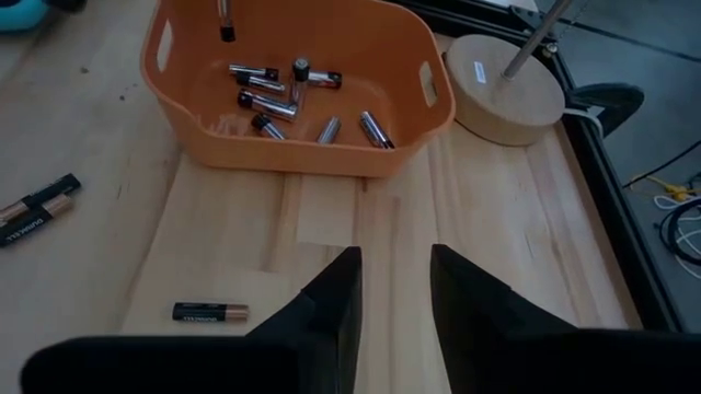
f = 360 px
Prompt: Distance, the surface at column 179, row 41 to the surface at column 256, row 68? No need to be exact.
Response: 3 inches.

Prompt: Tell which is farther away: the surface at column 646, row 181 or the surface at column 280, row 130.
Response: The surface at column 646, row 181.

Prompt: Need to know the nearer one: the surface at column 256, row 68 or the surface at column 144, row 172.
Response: The surface at column 144, row 172.

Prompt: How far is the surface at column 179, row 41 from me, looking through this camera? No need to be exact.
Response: 10 inches.

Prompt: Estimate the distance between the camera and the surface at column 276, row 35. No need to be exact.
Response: 12 inches.

